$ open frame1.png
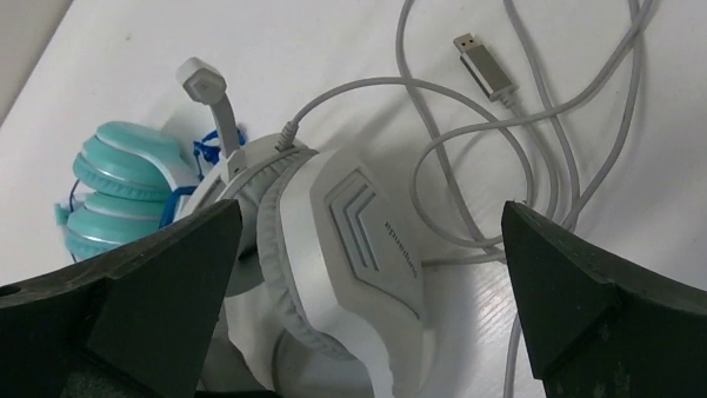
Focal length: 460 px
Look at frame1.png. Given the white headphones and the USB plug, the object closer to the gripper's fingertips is the white headphones.
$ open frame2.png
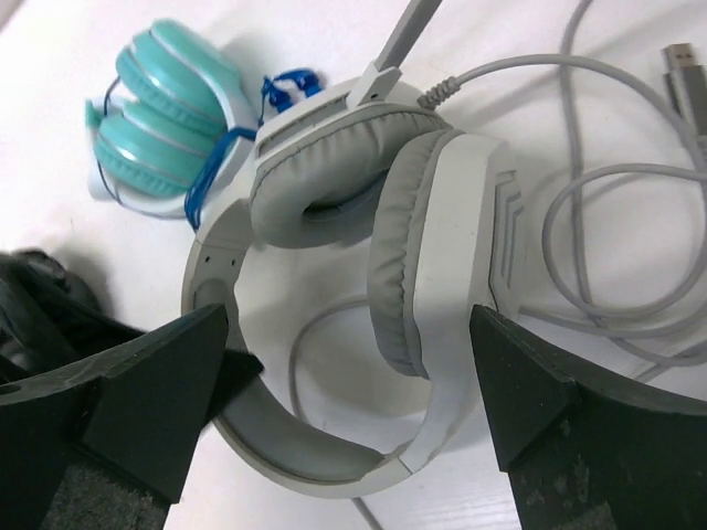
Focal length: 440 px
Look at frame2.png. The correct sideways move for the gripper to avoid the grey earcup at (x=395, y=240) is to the left.
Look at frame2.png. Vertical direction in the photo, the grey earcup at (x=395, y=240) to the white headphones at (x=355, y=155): up.
